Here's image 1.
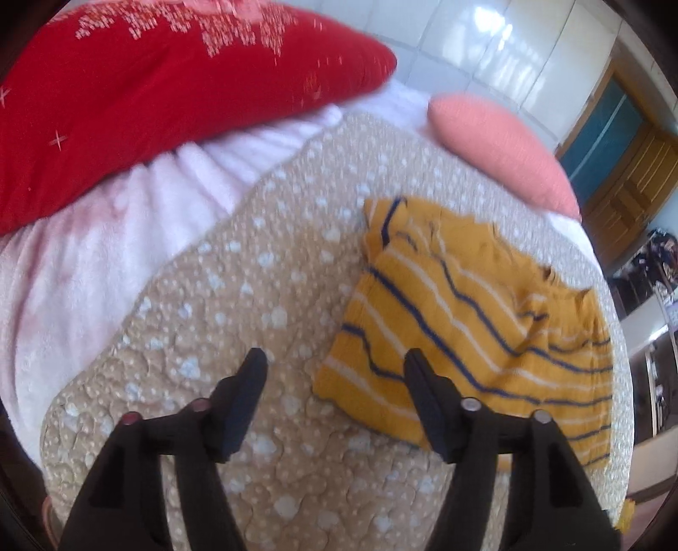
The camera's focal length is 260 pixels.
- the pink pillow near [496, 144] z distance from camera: 38.0 cm.
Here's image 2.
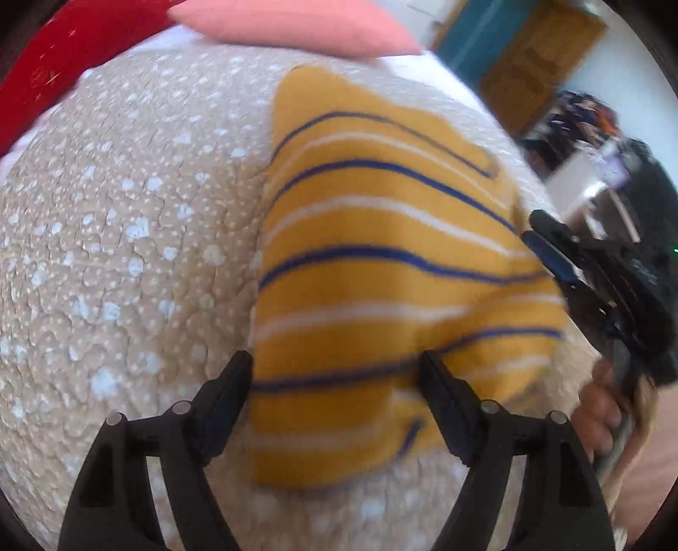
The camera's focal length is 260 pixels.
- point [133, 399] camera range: 9.5 cm.
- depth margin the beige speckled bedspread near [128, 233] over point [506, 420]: 6.7 cm.
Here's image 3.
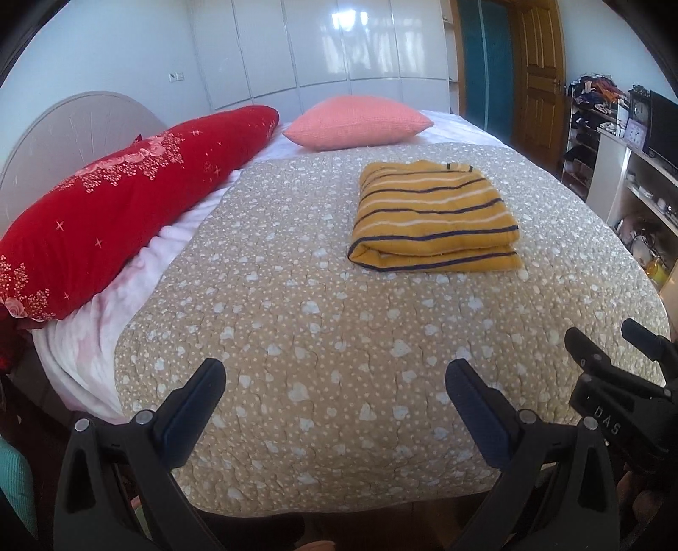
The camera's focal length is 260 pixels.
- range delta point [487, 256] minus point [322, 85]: -143.3 cm.
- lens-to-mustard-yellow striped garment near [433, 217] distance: 28.1 cm.
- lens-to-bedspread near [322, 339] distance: 24.0 cm.
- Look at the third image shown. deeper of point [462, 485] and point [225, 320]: Point [225, 320].
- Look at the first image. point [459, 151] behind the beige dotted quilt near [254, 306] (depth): 26.5 cm.
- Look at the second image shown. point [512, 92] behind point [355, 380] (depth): 150.3 cm.
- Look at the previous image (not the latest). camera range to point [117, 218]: 12.9 cm.
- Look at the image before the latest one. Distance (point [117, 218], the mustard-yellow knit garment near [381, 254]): 17.6 cm.
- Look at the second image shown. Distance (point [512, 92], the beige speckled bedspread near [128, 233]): 302.5 cm.
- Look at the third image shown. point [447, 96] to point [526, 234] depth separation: 133.1 cm.
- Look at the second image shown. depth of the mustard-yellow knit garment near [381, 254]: 10.2 cm.
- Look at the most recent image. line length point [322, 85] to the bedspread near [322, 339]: 222.6 cm.
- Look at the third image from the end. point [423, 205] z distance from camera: 25.3 cm.
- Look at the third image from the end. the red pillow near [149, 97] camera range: 15.1 cm.
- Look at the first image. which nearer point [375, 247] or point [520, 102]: Point [375, 247].
